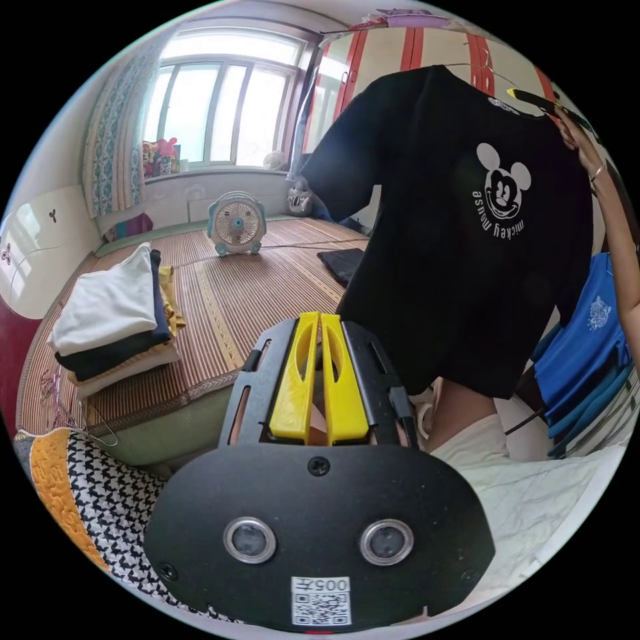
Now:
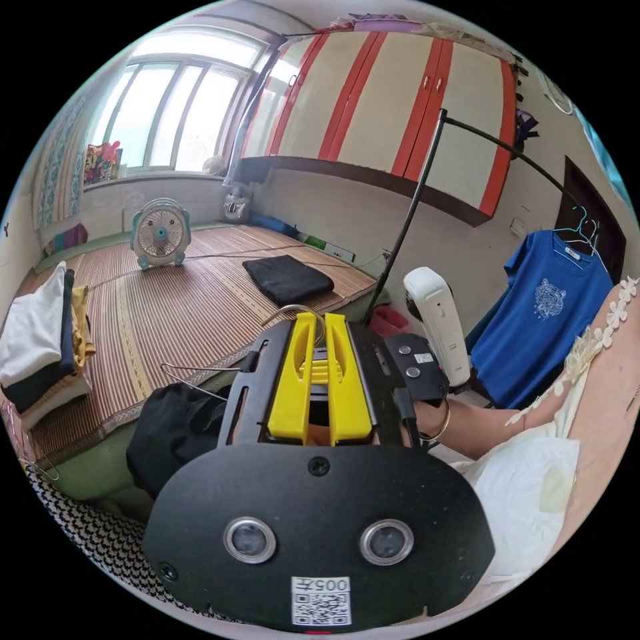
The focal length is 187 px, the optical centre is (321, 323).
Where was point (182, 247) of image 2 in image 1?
[258, 237]
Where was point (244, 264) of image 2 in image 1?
[319, 255]
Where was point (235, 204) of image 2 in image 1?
[299, 197]
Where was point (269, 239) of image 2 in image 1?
[335, 232]
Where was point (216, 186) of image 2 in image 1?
[279, 180]
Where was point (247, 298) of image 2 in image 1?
[324, 286]
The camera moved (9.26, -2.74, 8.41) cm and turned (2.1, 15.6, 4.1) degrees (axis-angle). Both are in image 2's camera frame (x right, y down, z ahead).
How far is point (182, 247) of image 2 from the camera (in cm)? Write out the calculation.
Match in image 1: (258, 237)
Lens distortion: too large to triangulate
Depth ≈ 84.2 cm
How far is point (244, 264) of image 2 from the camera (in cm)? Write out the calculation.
Match in image 1: (319, 255)
Lens distortion: too large to triangulate
Depth ≈ 93.6 cm
